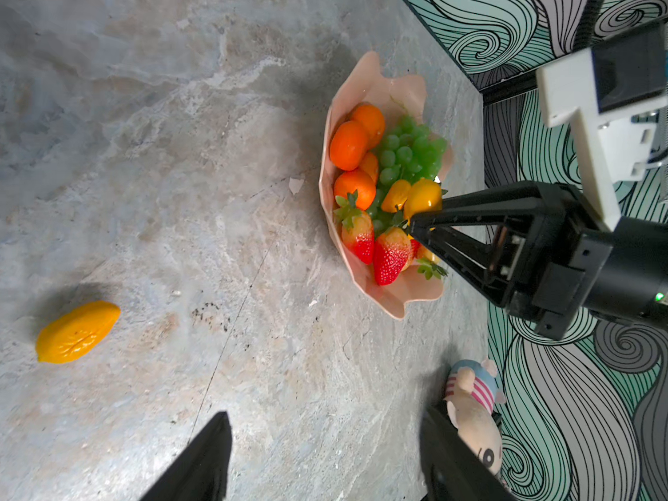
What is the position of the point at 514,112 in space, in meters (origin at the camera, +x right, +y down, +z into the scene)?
(0.433, -0.310, 0.731)

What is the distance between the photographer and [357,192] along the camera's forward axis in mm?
286

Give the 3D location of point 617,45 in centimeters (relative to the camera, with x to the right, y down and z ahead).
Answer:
(13.3, -9.1, 14.5)

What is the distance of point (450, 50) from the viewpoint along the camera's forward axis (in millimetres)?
631

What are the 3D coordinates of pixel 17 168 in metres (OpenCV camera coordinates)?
(-0.170, -0.041, 0.156)

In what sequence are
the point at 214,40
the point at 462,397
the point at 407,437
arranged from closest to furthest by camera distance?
the point at 214,40
the point at 407,437
the point at 462,397

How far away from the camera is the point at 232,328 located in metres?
0.24

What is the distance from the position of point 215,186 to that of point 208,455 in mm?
198

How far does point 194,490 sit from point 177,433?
0.582ft

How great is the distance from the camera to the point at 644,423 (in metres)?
0.57

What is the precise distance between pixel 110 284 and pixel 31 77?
11.5cm

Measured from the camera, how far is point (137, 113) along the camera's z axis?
0.20 metres

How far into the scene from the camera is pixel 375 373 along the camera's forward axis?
1.233ft

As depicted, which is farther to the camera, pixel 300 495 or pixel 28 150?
pixel 300 495

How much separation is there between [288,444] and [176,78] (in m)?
0.30

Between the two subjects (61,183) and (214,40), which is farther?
(214,40)

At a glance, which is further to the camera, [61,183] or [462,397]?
[462,397]

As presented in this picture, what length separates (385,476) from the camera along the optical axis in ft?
1.26

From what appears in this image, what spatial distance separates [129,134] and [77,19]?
0.211 feet

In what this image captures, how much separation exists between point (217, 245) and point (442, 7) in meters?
0.57

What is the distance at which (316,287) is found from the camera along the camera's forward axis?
1.016 feet

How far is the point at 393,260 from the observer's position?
309 mm

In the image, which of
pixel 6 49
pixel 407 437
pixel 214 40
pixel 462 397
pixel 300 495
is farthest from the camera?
pixel 462 397
